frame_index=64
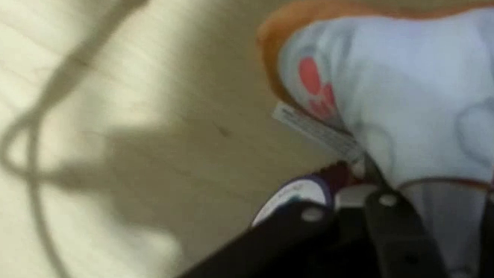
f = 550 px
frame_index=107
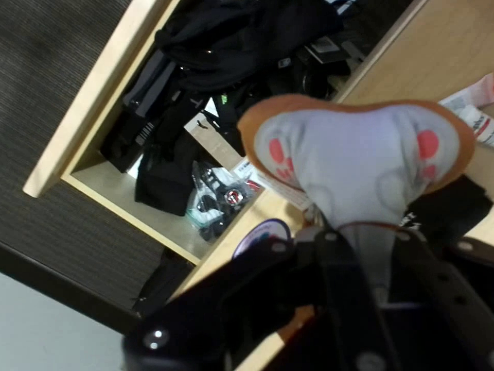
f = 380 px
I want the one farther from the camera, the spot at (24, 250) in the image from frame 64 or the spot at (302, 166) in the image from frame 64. the spot at (24, 250) in the image from frame 64
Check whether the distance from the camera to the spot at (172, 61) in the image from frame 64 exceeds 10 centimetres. yes
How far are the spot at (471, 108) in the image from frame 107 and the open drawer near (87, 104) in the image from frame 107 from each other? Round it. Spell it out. thirty-nine centimetres
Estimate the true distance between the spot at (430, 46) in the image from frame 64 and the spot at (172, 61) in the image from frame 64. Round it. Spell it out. thirteen centimetres
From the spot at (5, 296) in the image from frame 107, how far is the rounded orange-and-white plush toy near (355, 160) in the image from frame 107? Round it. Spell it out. one hundred forty-one centimetres
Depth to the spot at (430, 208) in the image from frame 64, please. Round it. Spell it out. thirteen centimetres
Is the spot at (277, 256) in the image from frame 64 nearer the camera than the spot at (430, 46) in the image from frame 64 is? yes
